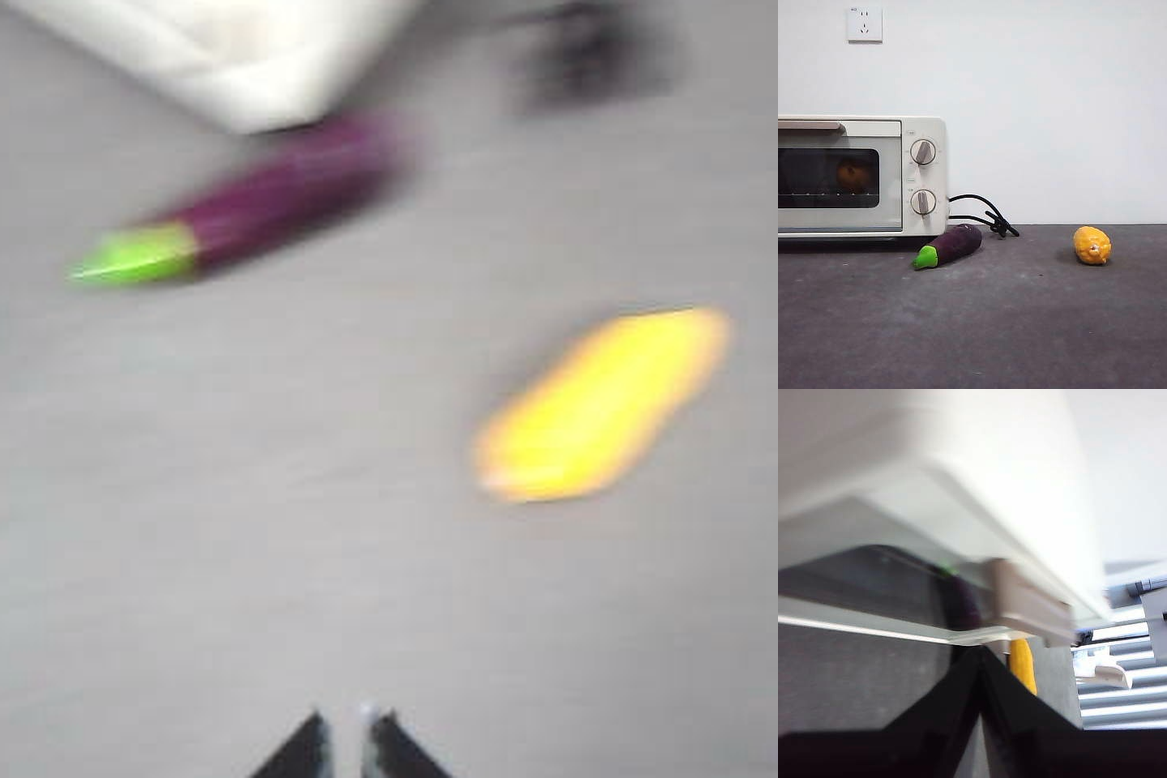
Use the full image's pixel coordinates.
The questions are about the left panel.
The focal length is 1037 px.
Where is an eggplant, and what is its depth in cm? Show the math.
Pixel: (252, 206)
Edge pixels: (115, 286), (389, 136)
Apparent size = √((389 − 115)² + (286 − 136)²) = 312 px
True size ≈ 15.6 cm
Depth = focal length × true size / apparent size = 1037 × 15.6 / 312 = 51.8 cm
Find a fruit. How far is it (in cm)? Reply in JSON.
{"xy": [601, 402], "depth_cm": 47.8}
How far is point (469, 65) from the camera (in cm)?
60.8
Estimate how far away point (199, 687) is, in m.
0.43
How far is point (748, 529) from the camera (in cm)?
51.2
